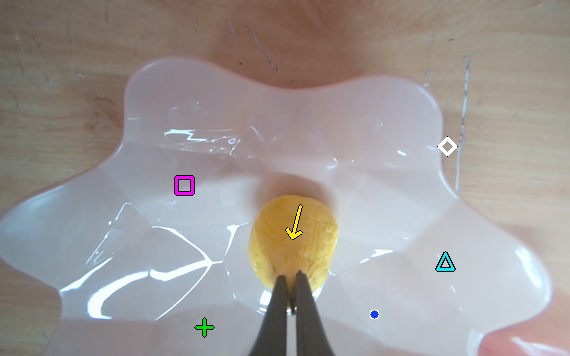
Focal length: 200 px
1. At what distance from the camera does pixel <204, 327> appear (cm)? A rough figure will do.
15 cm
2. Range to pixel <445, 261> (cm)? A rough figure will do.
11 cm
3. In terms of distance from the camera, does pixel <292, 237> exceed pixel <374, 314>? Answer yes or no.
no
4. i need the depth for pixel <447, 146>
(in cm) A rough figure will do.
14 cm
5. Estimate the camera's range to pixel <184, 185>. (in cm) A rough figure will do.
12 cm
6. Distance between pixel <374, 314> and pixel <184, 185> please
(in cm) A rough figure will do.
15 cm
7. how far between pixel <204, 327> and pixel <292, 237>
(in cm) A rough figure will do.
11 cm
